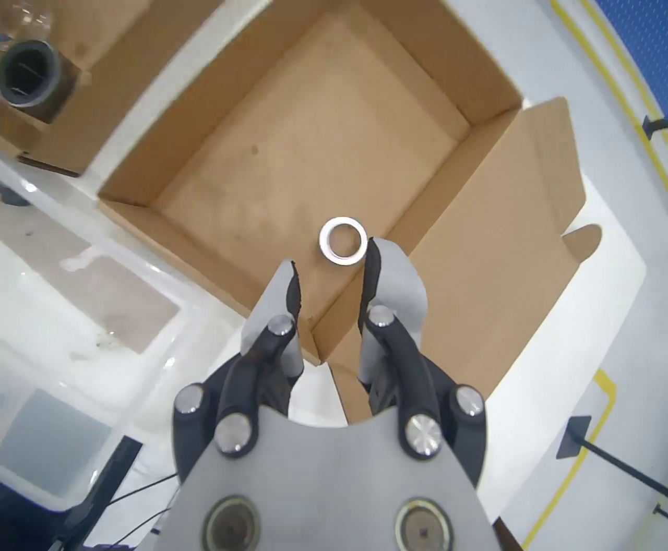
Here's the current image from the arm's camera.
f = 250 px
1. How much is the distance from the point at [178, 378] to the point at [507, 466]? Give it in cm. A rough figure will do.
50
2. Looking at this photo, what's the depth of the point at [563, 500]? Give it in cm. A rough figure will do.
161
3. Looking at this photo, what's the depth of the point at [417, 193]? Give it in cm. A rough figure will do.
28
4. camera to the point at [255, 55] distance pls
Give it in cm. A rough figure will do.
21
